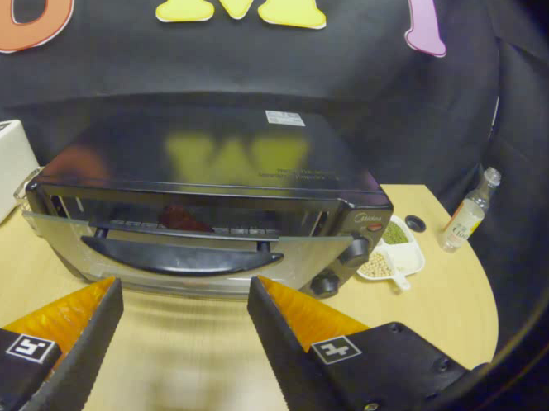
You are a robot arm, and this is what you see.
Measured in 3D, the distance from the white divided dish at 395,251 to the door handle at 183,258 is 0.376 meters.
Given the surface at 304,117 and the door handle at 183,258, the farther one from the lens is the surface at 304,117.
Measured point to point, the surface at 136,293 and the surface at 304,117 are 0.368 meters apart.
